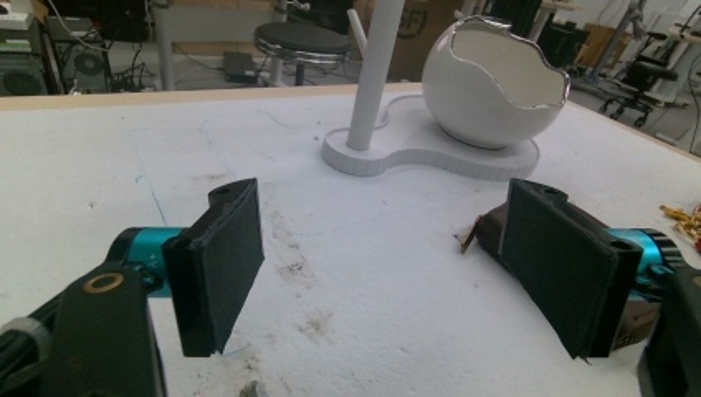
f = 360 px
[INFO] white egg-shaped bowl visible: YES
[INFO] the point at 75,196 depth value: 8.4 in
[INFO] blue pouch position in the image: No blue pouch in view
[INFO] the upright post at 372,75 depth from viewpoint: 10.5 in
